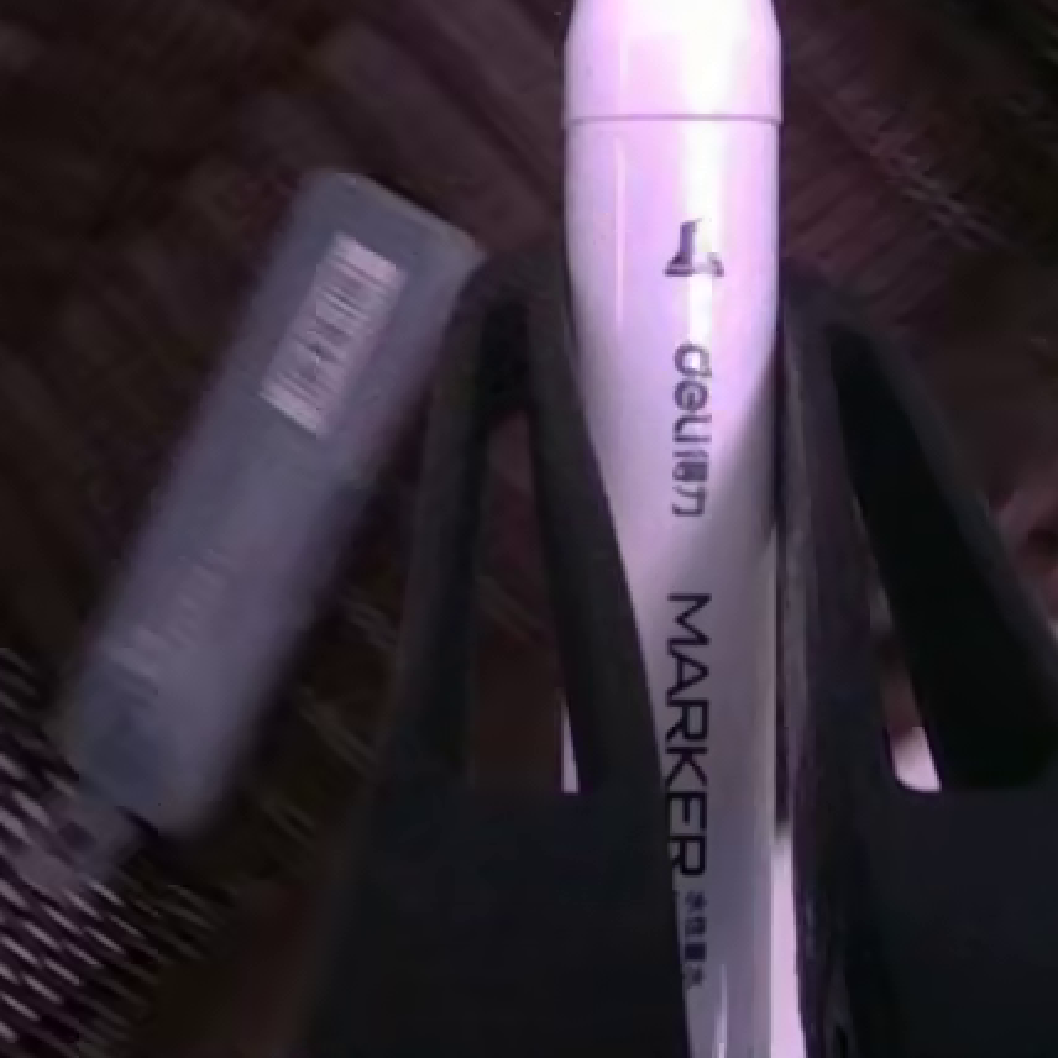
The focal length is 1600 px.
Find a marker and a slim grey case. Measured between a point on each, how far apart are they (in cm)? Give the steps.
Marker: at (676, 30), depth: about 11.8 cm
Slim grey case: at (258, 512), depth: about 29.2 cm
Difference across the image: about 8.2 cm
Depth difference = 29.2 - 11.8 = 17.4 cm
Straight-line distance = sqrt(difference across the image^2 + depth difference^2) = sqrt(8.2^2 + 17.4^2) = 19.2 cm
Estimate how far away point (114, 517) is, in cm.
32.5
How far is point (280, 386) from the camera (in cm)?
29.0
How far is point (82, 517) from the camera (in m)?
0.328
